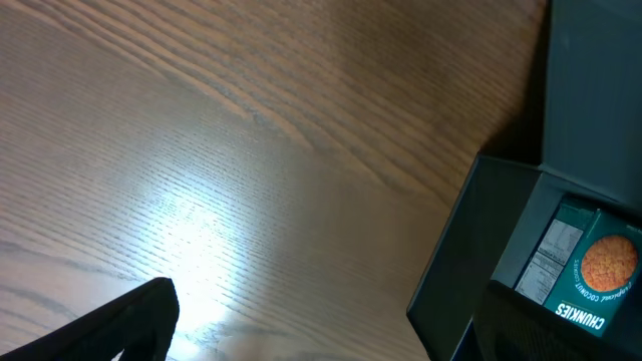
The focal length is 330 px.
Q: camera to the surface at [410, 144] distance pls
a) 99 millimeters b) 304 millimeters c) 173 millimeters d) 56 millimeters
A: b
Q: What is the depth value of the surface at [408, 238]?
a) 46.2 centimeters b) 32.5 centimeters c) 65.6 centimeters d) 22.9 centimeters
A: b
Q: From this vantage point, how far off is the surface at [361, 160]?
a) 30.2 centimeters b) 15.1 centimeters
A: a
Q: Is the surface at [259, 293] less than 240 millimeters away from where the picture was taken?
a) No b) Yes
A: a
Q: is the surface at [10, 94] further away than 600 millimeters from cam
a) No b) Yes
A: a
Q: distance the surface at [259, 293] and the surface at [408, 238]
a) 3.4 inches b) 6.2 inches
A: b
